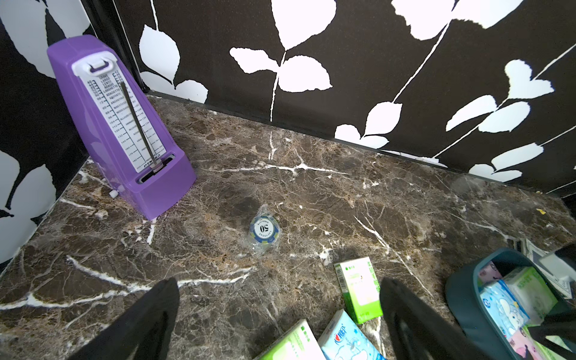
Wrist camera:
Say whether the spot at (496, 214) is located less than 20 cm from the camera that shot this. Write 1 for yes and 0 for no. 0
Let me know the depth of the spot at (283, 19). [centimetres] 32.2
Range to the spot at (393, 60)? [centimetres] 35.6
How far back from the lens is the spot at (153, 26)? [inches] 13.8
